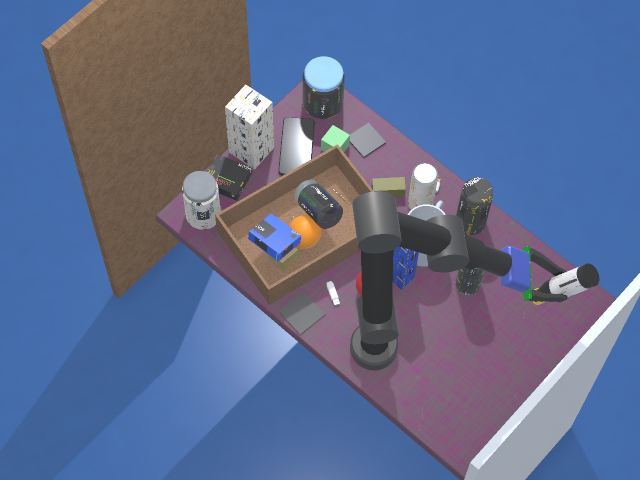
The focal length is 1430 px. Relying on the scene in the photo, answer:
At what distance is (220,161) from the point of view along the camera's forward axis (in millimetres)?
3007

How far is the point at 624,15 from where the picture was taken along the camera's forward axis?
4133 millimetres

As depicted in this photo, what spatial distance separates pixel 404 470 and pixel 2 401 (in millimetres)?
1022

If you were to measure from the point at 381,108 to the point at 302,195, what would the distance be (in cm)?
113.8

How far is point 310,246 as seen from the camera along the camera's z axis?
2916 millimetres

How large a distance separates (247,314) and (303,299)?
0.83 metres

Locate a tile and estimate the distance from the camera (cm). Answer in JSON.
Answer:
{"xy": [301, 313], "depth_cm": 288.1}

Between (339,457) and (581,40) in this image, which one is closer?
(339,457)

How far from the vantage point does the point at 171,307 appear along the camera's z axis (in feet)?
12.17

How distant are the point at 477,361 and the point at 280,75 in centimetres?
144.3

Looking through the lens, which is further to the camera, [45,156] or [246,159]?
[45,156]

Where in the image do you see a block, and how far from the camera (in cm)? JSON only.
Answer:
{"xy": [390, 185], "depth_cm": 297.9}

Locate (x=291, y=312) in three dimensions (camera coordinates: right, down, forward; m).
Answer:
(-0.058, 0.146, 2.882)

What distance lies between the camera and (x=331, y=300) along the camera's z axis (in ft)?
9.51

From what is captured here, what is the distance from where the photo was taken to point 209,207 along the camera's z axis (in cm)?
288.1

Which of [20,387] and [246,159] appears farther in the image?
[20,387]

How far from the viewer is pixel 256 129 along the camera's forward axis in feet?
9.52

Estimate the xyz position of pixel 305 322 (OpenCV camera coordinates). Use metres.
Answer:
(-0.029, 0.166, 2.873)

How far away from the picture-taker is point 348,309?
289.0 centimetres
